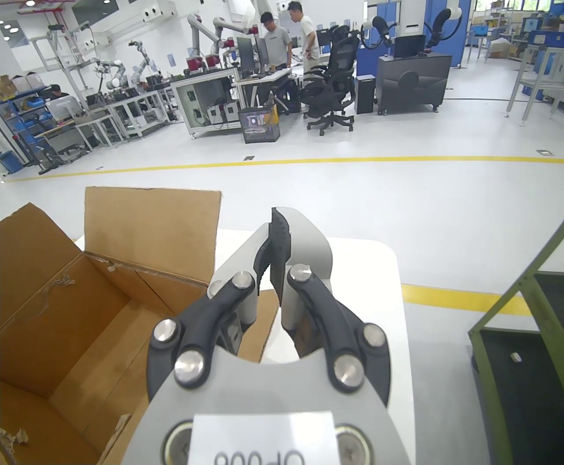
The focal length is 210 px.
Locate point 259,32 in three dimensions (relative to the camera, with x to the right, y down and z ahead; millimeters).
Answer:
(-221, -3335, 3497)

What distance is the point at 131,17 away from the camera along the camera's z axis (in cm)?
451.8

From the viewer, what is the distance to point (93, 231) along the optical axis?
0.364 meters

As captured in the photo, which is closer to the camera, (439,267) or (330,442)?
(330,442)

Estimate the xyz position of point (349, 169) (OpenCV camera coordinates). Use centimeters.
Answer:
(72.0, -52.2, 196.5)

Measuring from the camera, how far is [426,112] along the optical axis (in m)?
2.785

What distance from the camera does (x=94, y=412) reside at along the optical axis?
12.13 inches

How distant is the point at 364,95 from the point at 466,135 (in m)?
1.506

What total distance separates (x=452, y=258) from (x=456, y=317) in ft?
1.161

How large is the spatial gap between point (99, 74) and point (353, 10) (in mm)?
5404

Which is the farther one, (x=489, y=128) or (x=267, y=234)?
(x=489, y=128)

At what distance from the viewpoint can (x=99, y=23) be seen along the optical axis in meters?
4.584

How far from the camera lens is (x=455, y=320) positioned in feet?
2.779

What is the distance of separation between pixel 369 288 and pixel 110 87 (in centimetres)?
561.2

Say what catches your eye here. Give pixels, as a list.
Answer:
- green rack (519, 317)

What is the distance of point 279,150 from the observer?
2589 mm

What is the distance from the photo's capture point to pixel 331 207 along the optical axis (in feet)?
5.215

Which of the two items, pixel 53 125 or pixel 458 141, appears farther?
pixel 53 125
